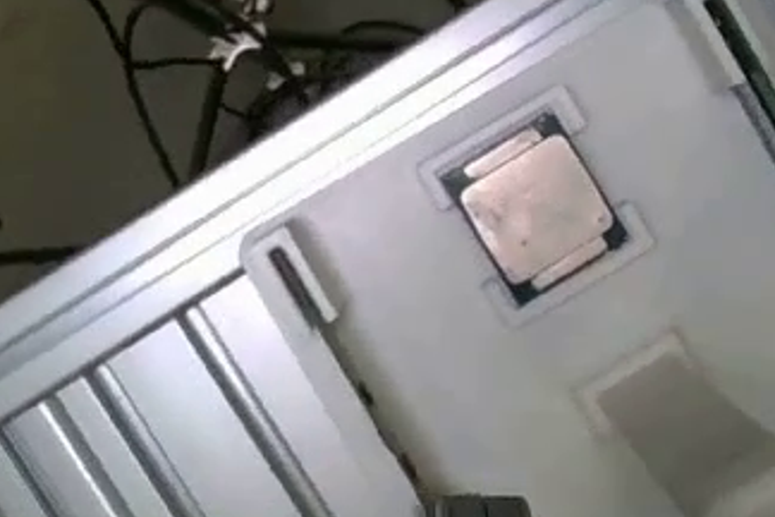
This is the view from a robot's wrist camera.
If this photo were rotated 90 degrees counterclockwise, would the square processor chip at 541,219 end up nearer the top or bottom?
top
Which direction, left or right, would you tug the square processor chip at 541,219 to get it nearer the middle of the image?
left
